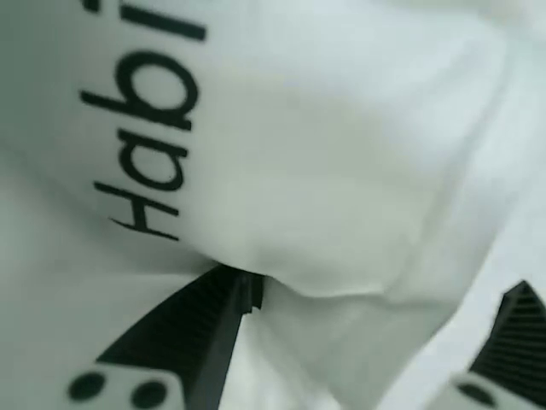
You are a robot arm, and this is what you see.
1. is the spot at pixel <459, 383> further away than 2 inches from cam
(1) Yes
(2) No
1
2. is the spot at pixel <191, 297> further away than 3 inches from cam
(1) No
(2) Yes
2
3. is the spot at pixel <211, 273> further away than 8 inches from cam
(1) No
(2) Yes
1
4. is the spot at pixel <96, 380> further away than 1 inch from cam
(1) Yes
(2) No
1
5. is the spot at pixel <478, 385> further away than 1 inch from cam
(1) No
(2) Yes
2
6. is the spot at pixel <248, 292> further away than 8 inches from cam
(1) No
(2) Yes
1
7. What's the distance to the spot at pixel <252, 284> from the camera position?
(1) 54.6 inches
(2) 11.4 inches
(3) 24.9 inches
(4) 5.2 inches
4
